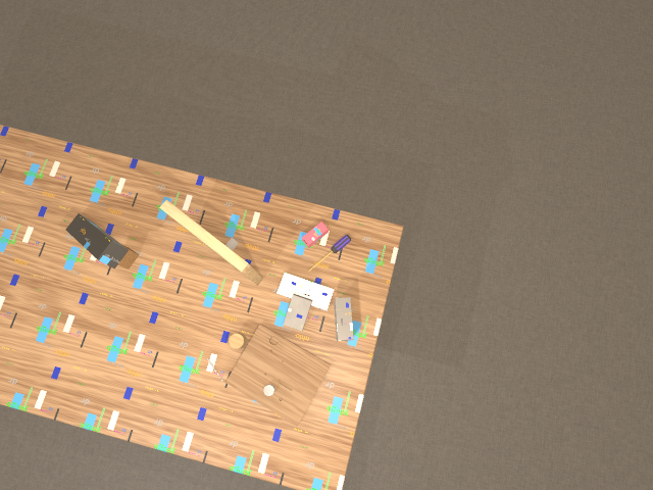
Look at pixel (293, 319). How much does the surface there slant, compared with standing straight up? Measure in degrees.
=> ~73°.
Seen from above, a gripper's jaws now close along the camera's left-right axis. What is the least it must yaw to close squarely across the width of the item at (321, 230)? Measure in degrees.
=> ~50°.
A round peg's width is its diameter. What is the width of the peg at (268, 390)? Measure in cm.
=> ~2.3 centimetres.
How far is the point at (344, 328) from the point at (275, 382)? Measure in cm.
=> ~23.0 centimetres.
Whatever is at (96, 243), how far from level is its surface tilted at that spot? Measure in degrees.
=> ~36°.
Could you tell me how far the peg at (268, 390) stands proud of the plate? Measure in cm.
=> ~1.8 centimetres.
